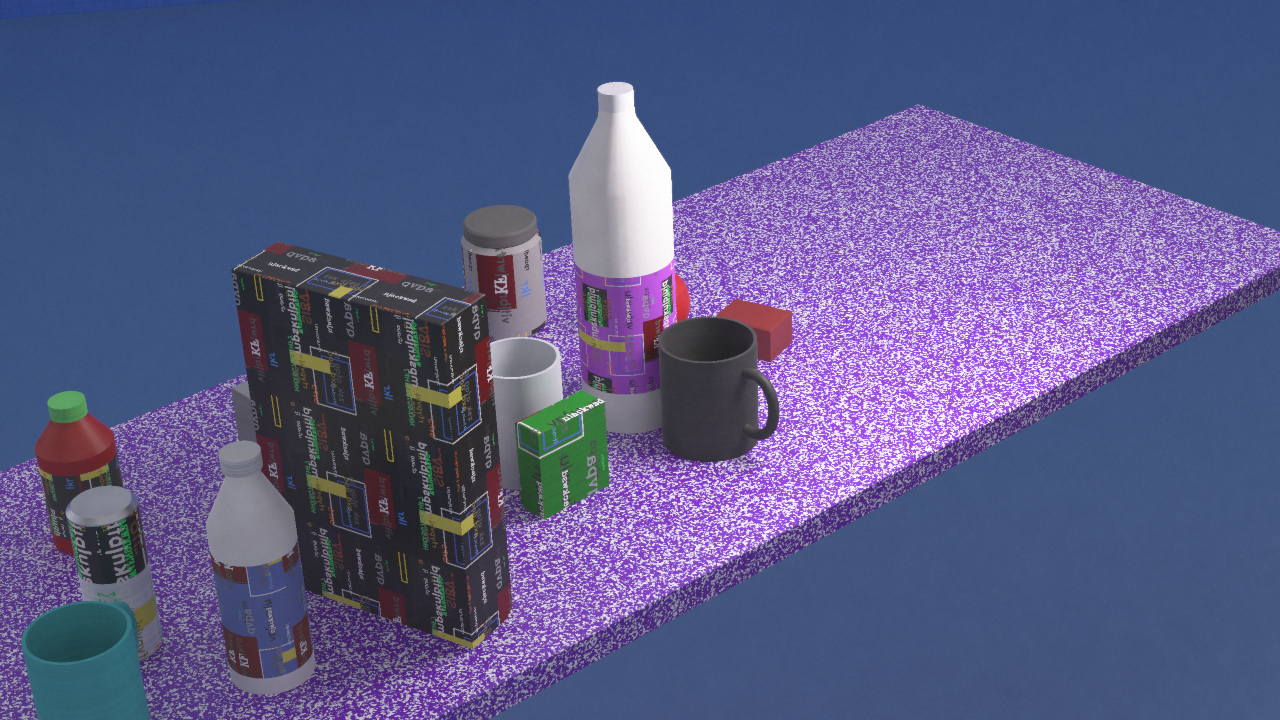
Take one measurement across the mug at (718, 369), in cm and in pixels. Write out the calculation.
Real size ≈ 12.9 cm
Opposite edges: (716, 317), (722, 460)
Apparent size = √((722 - 716)² + (460 - 317)²) = 143 px
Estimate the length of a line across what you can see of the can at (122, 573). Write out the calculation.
Real size ≈ 5.1 cm
Opposite edges: (80, 582), (149, 568)
Apparent size = √((149 - 80)² + (582 - 568)²) = 70 px
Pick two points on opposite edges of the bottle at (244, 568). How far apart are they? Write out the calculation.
Real size ≈ 6.3 cm
Opposite edges: (213, 573), (300, 560)
Apparent size = √((300 - 213)² + (573 - 560)²) = 88 px
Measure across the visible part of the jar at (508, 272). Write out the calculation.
Real size ≈ 7.5 cm
Opposite edges: (464, 276), (542, 269)
Apparent size = √((542 - 464)² + (276 - 269)²) = 78 px
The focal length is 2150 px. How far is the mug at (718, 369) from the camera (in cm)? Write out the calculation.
Depth = focal length · real size / apparent size = 2150 · 12.9 / 143 = 194.0 cm
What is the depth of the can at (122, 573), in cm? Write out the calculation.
Depth = focal length · real size / apparent size = 2150 · 5.1 / 70 = 156.6 cm
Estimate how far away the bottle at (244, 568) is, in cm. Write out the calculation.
Depth = focal length · real size / apparent size = 2150 · 6.3 / 88 = 153.9 cm
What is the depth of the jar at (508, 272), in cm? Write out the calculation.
Depth = focal length · real size / apparent size = 2150 · 7.5 / 78 = 206.7 cm
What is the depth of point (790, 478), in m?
1.842
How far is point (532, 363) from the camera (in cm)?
186.3
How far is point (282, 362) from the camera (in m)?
1.619
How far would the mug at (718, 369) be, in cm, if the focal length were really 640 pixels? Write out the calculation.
Depth = focal length · real size / apparent size = 640 · 12.9 / 143 = 57.7 cm
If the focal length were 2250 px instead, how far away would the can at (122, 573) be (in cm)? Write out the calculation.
Depth = focal length · real size / apparent size = 2250 · 5.1 / 70 = 163.9 cm
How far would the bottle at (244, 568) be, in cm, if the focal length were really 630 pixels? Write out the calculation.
Depth = focal length · real size / apparent size = 630 · 6.3 / 88 = 45.1 cm
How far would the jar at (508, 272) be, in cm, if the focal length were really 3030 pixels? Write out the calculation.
Depth = focal length · real size / apparent size = 3030 · 7.5 / 78 = 291.3 cm
